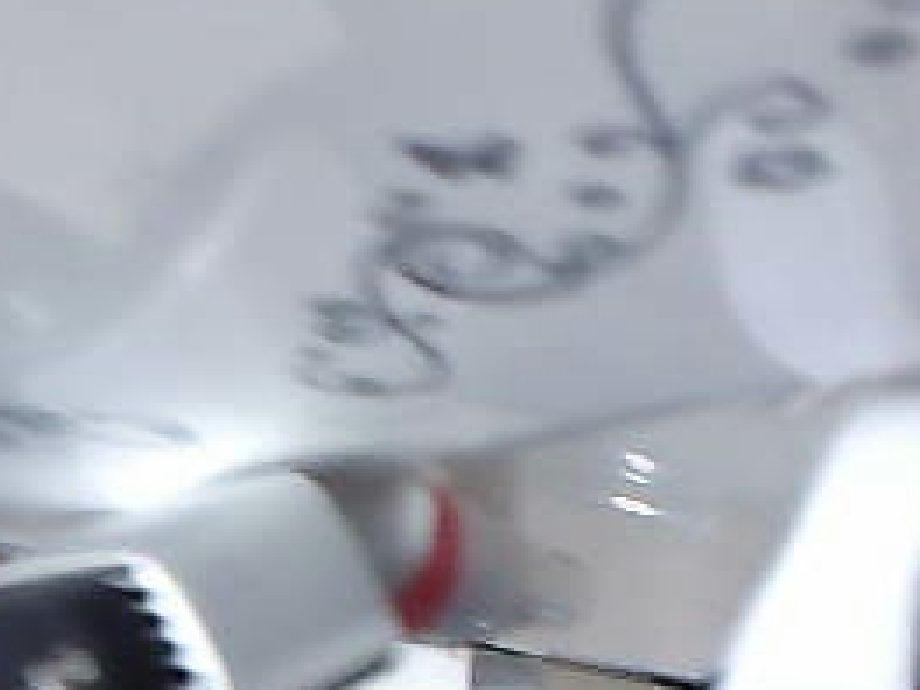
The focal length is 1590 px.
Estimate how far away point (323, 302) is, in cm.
13.0
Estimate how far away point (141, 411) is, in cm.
16.4
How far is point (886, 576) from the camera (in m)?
0.147
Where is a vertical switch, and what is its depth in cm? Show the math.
Pixel: (827, 656)
Opposite edges: (745, 603), (914, 659)
Apparent size = √((914 − 745)² + (659 − 603)²) = 178 px
Actual size ≈ 1.8 cm
Depth = focal length × actual size / apparent size = 1590 × 1.8 / 178 = 16.1 cm
